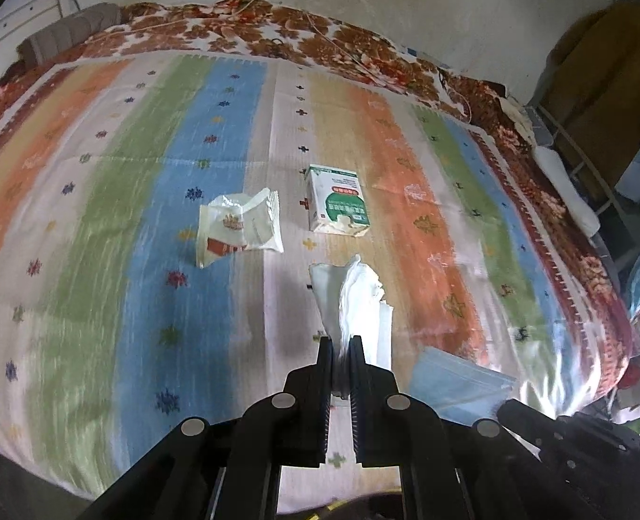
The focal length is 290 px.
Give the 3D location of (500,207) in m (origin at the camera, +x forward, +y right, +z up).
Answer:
(0.554, 0.402, 0.124)

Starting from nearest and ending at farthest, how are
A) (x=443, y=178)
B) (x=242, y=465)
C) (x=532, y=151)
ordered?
1. (x=242, y=465)
2. (x=443, y=178)
3. (x=532, y=151)

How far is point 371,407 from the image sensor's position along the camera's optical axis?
0.247 feet

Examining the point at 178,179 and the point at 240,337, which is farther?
the point at 178,179

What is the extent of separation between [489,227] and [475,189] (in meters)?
0.114

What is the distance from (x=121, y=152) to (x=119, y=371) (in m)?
0.300

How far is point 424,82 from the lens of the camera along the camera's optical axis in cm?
80.2

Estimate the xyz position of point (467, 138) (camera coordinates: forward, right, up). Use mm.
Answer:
(720, 426, 367)

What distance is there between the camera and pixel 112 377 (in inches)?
7.56

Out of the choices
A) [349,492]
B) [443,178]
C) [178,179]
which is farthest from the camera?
[443,178]

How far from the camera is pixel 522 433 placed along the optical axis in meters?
0.125

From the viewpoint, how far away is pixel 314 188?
35.1 centimetres

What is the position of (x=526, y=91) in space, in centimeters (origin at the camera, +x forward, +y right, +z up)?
(92.3, 93.5, 81.5)

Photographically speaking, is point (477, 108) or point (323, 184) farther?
point (477, 108)

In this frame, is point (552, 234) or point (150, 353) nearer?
point (150, 353)

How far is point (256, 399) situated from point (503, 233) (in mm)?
537

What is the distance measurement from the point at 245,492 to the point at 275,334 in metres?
0.220

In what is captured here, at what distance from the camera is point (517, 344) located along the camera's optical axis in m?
0.355

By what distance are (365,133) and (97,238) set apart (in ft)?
1.559

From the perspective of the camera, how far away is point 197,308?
25.3cm

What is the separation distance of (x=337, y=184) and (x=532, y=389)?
0.423 metres

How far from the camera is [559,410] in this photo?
321 millimetres

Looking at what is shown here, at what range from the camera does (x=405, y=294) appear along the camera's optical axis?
33.9cm
